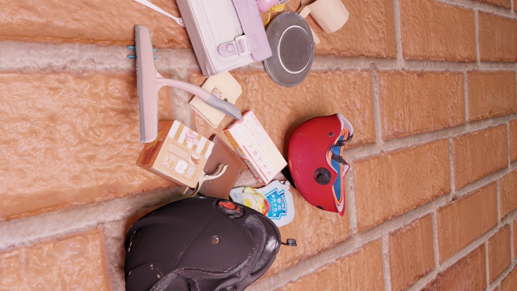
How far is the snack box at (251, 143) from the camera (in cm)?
82.8
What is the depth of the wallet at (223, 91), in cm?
78.0
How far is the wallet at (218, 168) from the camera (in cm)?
77.3
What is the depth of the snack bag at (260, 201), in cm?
85.4
